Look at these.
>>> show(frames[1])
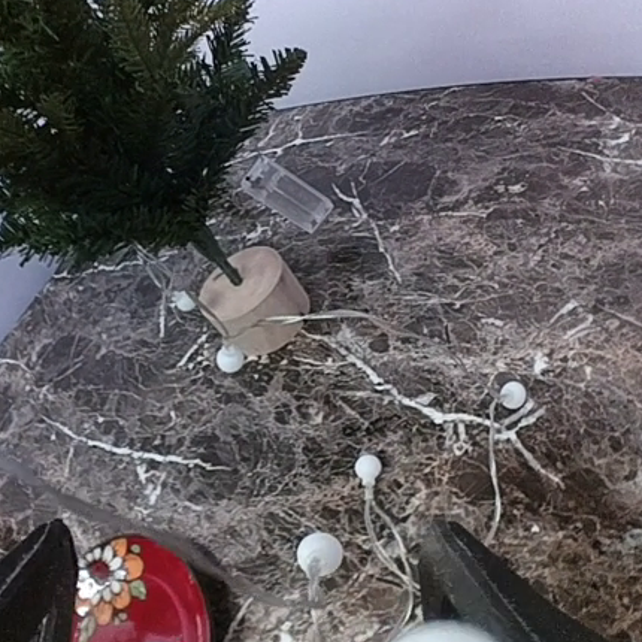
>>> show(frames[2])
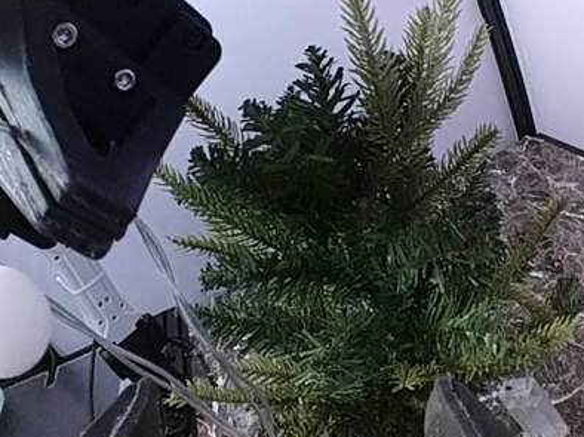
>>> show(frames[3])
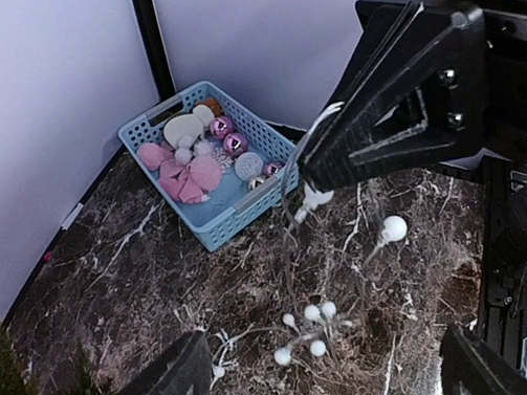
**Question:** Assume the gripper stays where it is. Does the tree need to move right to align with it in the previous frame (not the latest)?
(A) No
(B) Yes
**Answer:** (A) No

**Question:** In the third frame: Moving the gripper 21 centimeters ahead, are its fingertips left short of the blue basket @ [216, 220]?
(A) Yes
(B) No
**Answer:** (A) Yes

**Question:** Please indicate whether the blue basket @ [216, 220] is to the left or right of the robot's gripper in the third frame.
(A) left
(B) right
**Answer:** (A) left

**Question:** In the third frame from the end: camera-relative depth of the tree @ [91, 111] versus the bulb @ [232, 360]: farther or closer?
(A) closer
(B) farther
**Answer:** (A) closer

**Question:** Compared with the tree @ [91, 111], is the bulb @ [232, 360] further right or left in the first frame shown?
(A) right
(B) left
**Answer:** (A) right

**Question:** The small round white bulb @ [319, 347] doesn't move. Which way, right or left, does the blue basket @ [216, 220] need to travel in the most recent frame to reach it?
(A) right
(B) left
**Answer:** (A) right

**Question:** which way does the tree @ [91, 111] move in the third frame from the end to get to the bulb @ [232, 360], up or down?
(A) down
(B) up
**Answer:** (A) down

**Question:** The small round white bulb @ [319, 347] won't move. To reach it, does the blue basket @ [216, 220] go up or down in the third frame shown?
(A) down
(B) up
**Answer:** (A) down

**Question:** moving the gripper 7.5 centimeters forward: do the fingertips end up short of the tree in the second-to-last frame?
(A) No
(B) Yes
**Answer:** (B) Yes

